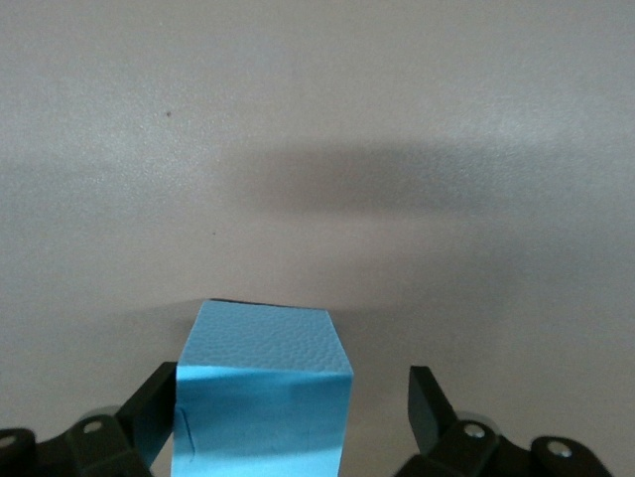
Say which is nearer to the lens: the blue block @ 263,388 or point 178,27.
the blue block @ 263,388
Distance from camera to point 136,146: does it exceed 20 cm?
no
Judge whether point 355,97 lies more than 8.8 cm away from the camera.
yes
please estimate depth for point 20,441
9.6 cm
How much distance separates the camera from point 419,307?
18.8 cm
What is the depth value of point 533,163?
17.9 cm
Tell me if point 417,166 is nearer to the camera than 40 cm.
yes
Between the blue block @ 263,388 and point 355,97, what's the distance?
12.3 cm
